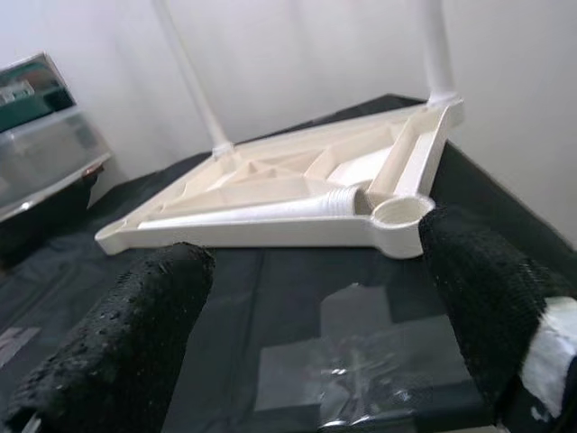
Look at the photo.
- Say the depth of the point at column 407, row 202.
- about 35.4 cm
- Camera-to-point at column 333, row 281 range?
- about 34.5 cm
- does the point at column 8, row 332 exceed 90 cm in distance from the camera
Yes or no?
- no
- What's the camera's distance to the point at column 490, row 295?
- about 7.0 cm
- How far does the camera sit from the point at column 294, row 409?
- about 24.0 cm
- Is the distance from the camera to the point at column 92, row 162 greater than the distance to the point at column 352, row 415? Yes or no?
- yes
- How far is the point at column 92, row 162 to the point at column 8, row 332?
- about 56.2 cm
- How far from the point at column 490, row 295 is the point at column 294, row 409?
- about 20.7 cm
